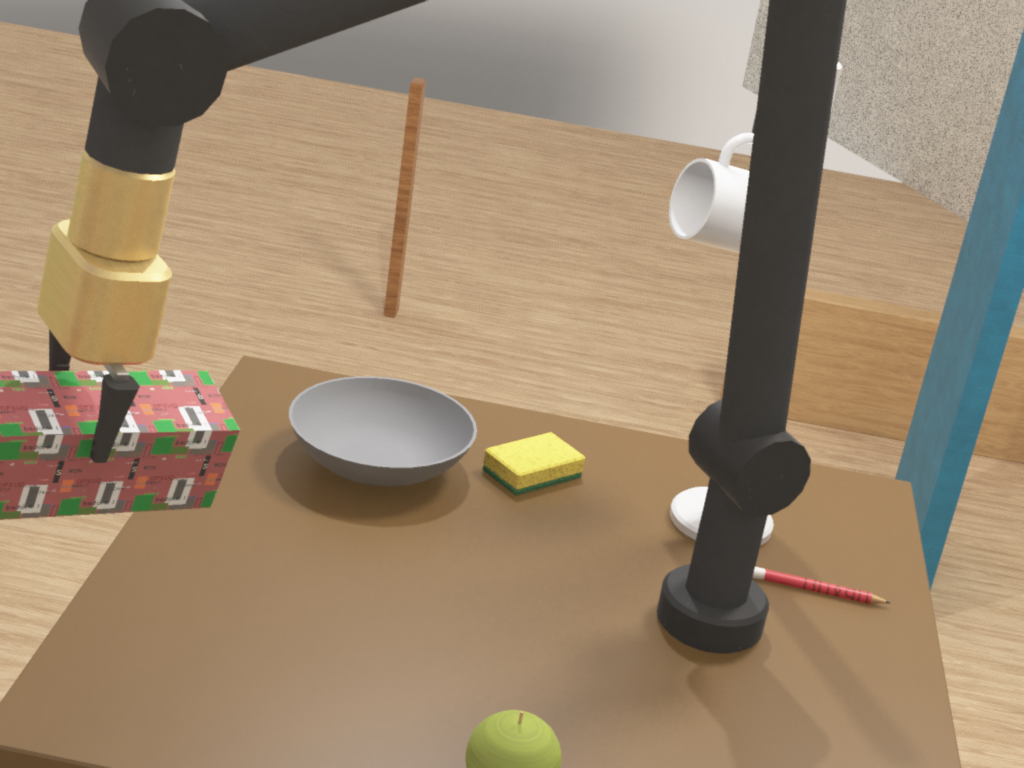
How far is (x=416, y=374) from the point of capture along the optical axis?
386.9 cm

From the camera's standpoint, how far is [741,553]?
1.34 meters

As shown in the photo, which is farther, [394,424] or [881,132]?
[881,132]

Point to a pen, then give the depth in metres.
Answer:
(817, 586), 1.471 metres

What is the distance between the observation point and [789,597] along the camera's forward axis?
146.3cm

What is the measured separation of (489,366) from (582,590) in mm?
2552

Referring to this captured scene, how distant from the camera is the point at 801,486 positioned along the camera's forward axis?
131.7 cm

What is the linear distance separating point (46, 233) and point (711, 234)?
10.464 ft

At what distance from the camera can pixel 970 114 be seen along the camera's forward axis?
5.45m

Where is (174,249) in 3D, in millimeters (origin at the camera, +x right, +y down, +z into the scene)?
(-913, -364, 4335)

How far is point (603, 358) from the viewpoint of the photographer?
4.10 metres

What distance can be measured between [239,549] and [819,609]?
523 millimetres

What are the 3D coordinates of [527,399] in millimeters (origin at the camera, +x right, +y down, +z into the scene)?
(37, 37, 3833)

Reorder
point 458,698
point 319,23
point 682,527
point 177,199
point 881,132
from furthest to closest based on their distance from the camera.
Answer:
point 881,132, point 177,199, point 682,527, point 458,698, point 319,23

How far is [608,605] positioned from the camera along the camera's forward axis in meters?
1.41

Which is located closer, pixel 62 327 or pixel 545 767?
pixel 62 327

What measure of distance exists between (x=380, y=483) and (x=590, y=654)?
0.28m

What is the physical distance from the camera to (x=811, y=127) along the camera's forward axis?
1164 mm
